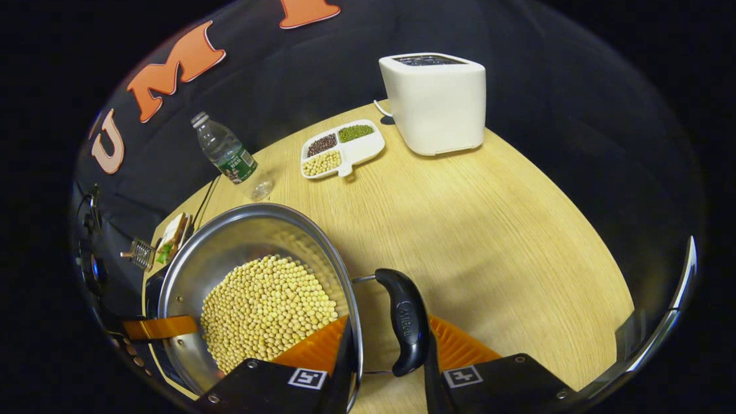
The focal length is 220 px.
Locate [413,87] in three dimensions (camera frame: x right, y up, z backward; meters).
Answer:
(0.049, 0.159, -0.210)

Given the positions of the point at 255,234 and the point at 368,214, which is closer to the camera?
the point at 255,234

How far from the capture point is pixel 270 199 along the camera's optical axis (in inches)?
14.62

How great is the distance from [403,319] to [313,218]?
0.226 metres

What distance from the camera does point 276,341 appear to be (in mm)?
161

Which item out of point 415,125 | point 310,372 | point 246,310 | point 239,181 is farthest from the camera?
point 239,181

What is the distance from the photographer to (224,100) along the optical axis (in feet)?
1.395

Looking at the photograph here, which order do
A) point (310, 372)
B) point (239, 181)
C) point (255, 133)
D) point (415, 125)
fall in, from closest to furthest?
point (310, 372), point (415, 125), point (239, 181), point (255, 133)

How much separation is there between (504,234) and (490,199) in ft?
0.184

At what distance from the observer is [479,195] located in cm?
24.6

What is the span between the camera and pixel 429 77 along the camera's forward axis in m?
0.193

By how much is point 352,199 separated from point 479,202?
0.173 metres

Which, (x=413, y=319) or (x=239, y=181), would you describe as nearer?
(x=413, y=319)

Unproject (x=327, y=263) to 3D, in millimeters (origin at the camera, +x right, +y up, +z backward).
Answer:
(-34, -52, -168)

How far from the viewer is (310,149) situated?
1.371ft

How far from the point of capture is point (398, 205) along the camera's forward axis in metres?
0.273

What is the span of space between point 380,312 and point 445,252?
0.098 meters

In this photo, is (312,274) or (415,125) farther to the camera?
(415,125)

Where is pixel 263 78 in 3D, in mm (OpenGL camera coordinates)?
(-283, 397, -426)

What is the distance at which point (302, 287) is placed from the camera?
0.669 feet

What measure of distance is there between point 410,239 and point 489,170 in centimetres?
16.4

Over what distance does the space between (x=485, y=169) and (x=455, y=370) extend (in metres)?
0.287

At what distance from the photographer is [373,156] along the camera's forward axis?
0.338 metres
